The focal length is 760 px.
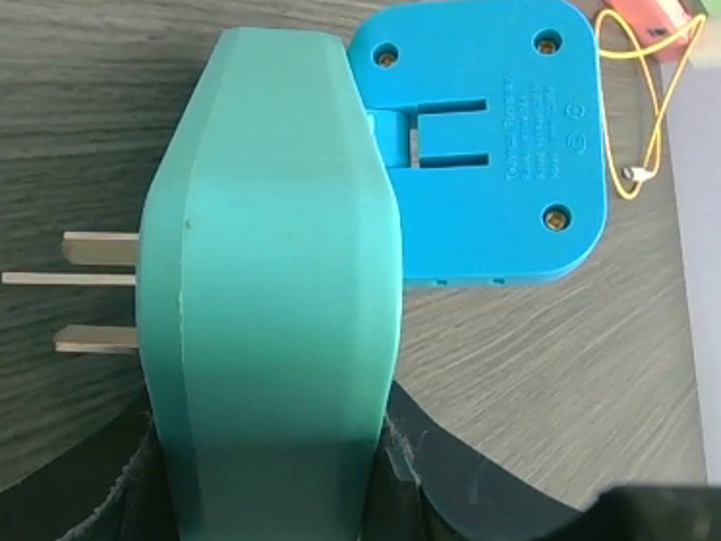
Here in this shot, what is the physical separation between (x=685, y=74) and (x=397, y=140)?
55.3cm

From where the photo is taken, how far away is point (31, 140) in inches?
6.15

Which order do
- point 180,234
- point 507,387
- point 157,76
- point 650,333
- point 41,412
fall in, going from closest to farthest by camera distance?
point 180,234, point 41,412, point 157,76, point 507,387, point 650,333

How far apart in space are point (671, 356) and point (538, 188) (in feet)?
1.470

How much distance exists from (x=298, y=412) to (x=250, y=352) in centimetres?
1.2

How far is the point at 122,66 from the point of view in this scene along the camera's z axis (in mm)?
178

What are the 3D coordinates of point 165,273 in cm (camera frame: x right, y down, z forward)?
(-2.2, 0.0, 8.5)

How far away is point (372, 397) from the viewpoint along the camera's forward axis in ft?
0.315

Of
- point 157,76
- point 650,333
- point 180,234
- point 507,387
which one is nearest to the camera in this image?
point 180,234

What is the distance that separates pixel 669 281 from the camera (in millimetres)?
573

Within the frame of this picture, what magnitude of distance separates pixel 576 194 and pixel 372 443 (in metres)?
0.080

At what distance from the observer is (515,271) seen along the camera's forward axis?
159 millimetres

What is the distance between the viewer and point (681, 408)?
575 millimetres

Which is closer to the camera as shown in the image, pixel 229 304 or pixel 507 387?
pixel 229 304

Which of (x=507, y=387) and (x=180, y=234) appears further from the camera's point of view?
(x=507, y=387)

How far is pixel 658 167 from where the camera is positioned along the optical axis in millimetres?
570

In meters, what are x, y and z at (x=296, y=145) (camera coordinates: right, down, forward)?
(-0.008, -0.016, 0.099)

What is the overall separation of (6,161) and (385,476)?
0.347 ft

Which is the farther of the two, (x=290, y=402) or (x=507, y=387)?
(x=507, y=387)

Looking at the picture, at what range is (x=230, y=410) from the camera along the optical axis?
94 millimetres

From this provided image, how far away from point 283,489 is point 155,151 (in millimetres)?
106

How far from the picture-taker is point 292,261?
0.086 m

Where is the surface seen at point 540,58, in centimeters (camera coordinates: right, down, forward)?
(3.8, -4.5, 16.6)
